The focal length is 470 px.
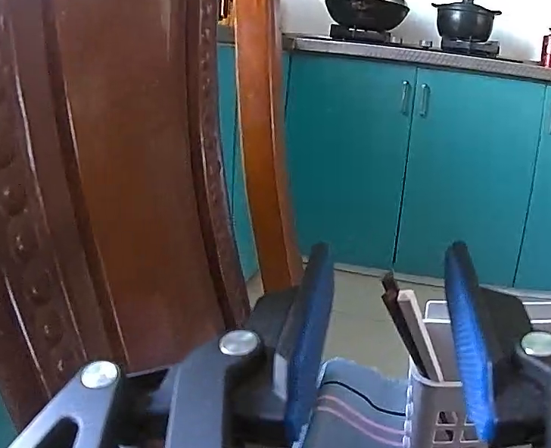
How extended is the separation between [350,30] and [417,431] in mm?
1537

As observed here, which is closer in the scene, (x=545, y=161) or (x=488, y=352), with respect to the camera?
(x=488, y=352)

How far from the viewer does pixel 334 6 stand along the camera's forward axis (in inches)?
60.62

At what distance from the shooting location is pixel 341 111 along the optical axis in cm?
146.5

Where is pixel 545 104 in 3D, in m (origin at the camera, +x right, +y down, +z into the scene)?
(0.821, -0.352, 1.220)

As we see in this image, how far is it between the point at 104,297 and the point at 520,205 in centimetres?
145.8

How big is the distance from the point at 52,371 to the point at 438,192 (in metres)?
1.44

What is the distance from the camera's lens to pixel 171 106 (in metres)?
0.21

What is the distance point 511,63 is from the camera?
1.23m

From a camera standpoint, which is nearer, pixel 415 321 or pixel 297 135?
pixel 415 321

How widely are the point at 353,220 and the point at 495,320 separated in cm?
149.9

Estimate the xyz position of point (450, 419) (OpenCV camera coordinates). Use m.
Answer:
(0.098, 0.123, 0.252)

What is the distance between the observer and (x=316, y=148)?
153.3cm

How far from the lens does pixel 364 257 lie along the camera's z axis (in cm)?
160.1

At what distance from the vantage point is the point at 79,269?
147mm

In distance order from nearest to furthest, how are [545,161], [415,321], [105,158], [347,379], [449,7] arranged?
[105,158], [415,321], [347,379], [545,161], [449,7]

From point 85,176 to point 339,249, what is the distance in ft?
4.93

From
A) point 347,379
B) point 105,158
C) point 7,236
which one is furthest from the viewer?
point 347,379

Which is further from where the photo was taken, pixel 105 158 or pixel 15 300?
pixel 105 158

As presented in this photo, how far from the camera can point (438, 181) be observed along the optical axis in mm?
1423

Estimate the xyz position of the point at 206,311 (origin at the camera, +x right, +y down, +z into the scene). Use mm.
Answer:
(-38, 47, 245)

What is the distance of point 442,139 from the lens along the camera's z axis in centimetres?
137.7

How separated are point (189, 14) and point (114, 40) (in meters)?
0.07
